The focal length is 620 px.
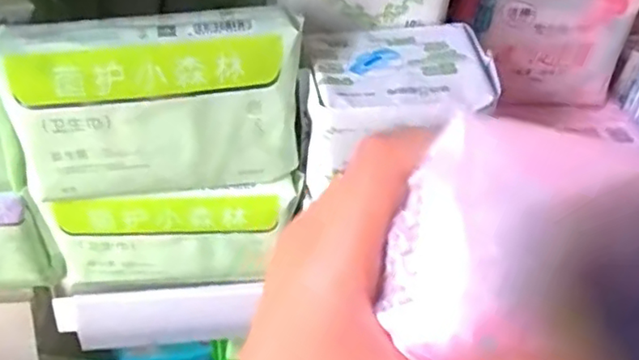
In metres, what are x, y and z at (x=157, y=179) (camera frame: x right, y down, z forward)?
(-0.091, 0.000, 0.338)

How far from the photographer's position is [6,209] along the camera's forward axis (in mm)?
352

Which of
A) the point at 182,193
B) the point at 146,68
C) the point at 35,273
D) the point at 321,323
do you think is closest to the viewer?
the point at 321,323

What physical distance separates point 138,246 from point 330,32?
0.172 meters

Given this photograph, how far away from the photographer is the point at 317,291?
0.577 ft

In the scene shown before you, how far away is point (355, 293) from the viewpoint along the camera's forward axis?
6.81 inches

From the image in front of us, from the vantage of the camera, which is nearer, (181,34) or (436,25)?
(181,34)

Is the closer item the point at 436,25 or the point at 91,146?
the point at 91,146

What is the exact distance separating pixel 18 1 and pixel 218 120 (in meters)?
0.153

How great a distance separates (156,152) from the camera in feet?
1.073

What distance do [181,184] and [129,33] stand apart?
0.288 feet

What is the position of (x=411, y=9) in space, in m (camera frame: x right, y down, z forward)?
(0.049, -0.094, 0.359)

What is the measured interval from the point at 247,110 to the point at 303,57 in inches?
1.62

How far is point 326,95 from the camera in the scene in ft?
1.047

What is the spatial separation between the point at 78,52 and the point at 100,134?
0.045m

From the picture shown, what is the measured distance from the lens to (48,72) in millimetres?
288

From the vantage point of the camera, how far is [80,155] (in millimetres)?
317

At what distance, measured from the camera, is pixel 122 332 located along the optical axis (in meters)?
0.415

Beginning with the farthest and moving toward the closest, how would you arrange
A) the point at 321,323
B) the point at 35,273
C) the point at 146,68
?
the point at 35,273 → the point at 146,68 → the point at 321,323

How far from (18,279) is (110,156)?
5.40 inches

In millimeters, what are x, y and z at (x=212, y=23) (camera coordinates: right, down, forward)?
(-55, -78, 313)

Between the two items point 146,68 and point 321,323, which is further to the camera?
point 146,68

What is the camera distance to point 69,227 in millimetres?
358
